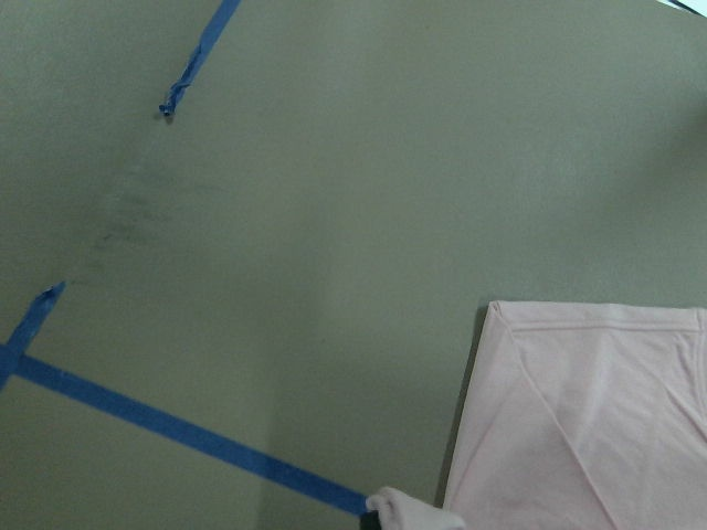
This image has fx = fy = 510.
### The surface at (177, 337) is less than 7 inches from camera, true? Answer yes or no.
No

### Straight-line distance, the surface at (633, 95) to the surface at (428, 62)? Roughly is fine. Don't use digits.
Six inches

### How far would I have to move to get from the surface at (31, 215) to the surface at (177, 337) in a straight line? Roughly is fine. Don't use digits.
Four inches

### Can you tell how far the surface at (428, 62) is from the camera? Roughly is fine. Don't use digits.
Thirteen inches

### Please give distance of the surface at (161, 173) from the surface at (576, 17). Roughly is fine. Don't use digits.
Twelve inches

